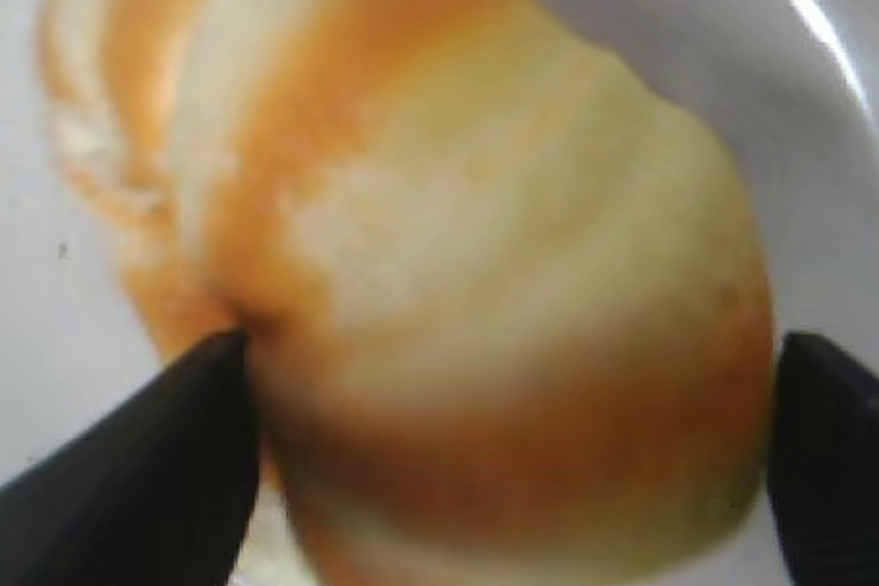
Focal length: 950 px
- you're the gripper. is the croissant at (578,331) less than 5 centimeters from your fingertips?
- Yep
